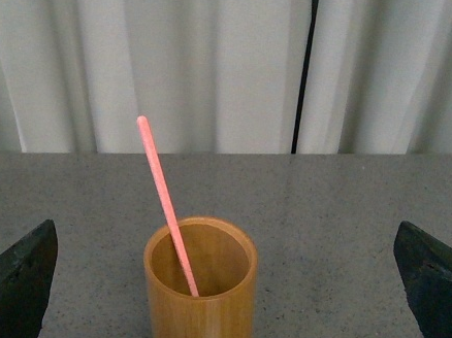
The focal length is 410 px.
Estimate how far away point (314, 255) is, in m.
0.468
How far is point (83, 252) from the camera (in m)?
0.478
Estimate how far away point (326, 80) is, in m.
0.597
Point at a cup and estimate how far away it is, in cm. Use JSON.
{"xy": [200, 335], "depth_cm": 27.9}
